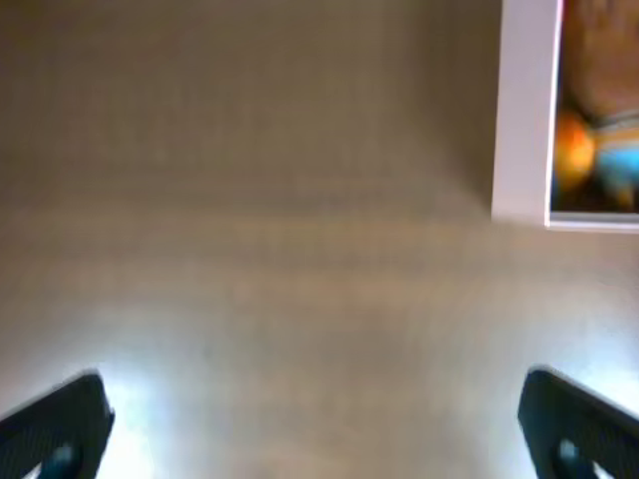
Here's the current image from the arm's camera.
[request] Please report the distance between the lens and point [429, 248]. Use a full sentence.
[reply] Seen from the camera, point [429, 248] lies at a depth of 0.371m.
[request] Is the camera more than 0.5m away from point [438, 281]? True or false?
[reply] false
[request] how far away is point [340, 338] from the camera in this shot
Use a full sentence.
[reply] Point [340, 338] lies at roughly 0.386m from the camera.
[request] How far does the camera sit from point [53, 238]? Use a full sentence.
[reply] The distance from the camera to point [53, 238] is 0.406m.
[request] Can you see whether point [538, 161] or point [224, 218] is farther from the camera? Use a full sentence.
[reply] Of the two, point [538, 161] and point [224, 218], the farther is point [224, 218].
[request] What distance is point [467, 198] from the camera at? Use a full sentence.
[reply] The estimated depth of point [467, 198] from the camera is 0.365m.
